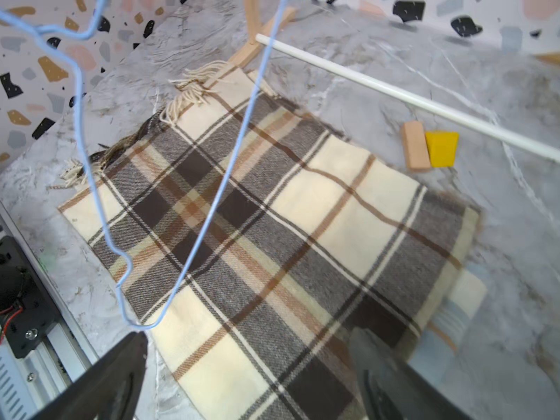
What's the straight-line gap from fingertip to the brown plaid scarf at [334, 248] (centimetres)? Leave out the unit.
21.1
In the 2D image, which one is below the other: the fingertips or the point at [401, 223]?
the fingertips
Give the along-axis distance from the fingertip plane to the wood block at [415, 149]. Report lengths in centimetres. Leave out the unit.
26.4
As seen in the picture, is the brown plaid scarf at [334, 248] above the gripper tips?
yes
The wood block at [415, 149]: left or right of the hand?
right
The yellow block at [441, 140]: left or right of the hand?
right
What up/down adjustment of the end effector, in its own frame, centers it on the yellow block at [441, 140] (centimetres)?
up 2.3
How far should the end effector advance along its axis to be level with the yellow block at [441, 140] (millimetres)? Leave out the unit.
258
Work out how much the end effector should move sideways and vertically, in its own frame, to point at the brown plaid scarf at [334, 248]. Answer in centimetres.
right 9.7, down 7.8
